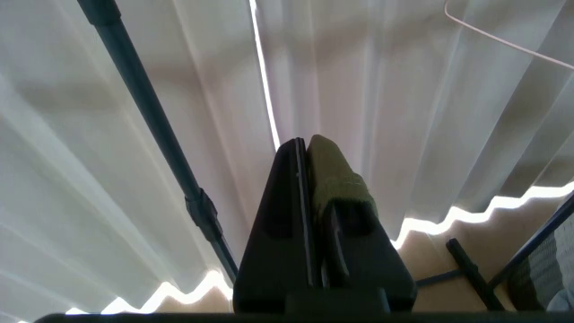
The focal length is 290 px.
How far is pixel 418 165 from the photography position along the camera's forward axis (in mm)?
801

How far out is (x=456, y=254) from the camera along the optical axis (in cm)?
109.1

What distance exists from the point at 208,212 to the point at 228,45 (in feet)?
0.877

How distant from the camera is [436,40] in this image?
54.5 centimetres

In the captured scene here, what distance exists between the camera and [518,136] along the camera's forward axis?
2.641ft

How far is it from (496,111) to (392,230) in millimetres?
506

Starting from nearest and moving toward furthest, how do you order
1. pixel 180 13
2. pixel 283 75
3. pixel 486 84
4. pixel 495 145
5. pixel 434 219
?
pixel 180 13 → pixel 283 75 → pixel 486 84 → pixel 495 145 → pixel 434 219

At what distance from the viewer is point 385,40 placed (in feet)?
1.709

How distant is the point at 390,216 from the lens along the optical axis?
0.968 meters

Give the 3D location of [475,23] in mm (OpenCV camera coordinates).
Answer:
(355, -252, 532)

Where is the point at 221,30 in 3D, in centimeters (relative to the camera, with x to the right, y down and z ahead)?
(-9.5, -20.2, 44.9)

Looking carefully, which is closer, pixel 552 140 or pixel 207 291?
pixel 552 140

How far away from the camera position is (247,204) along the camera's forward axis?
76.3 centimetres

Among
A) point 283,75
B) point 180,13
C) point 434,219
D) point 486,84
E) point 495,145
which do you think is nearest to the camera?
point 180,13

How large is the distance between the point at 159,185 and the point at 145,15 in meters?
0.362

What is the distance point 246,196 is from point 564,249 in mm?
811

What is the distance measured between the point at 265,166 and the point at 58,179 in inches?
16.78

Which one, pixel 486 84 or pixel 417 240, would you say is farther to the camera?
pixel 417 240

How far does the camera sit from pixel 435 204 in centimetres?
97.7

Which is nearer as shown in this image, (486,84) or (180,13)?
(180,13)

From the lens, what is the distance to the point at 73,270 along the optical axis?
2.603 feet

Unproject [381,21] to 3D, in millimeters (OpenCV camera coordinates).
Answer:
(167, -238, 494)

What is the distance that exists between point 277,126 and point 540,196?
46.32 inches
